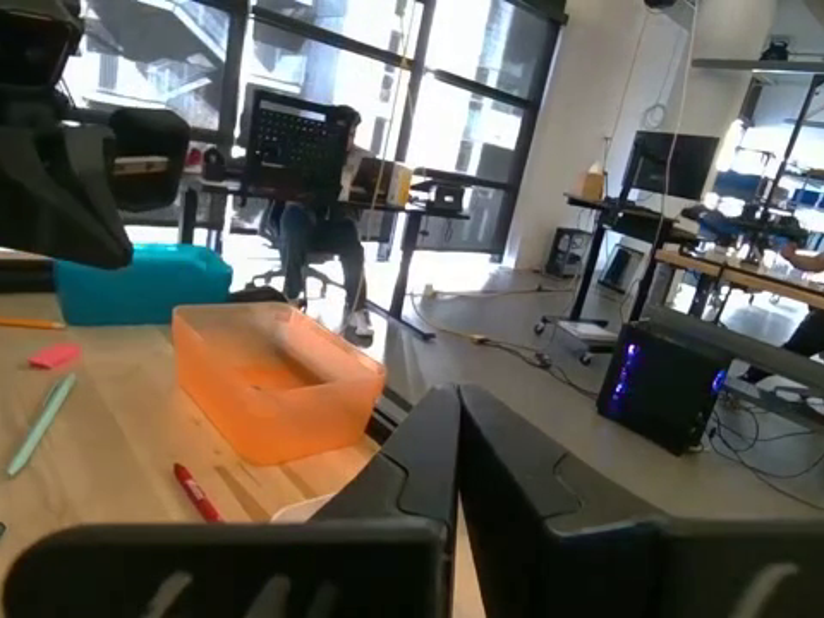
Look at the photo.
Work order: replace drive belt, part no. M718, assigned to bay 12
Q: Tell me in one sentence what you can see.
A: A wooden table with an orange bin, a teal bin and a few pens and pencils is in front of my dark gripper, with a bright office with desks, monitors and large windows behind it.
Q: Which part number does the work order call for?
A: Part no. M718
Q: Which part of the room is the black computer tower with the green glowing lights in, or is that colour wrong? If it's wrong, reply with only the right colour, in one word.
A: Blue
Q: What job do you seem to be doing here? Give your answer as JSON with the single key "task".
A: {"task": "tidying writing tools from the table into bins"}
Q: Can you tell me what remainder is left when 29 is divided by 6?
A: A remainder of 5
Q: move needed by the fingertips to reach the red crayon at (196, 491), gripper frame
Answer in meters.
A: left by 0.156 m, down by 0.192 m, forward by 0.212 m
